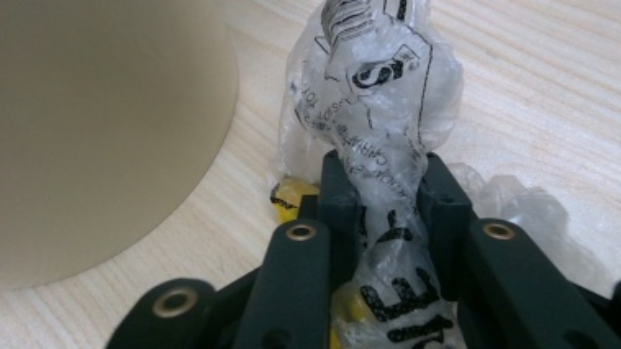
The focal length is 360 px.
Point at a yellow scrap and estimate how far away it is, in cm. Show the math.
Position in the image: (289, 200)
Edges: (277, 211), (304, 180)
Size in pixels = sqrt((304 - 277)**2 + (211 - 180)**2) = 41 px
Real size ~ 1.2 cm
Depth = focal length * real size / size in pixels = 360 * 1.2 / 41 = 10.5 cm
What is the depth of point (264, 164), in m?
0.12
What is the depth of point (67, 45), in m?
0.07
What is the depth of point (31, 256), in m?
0.10
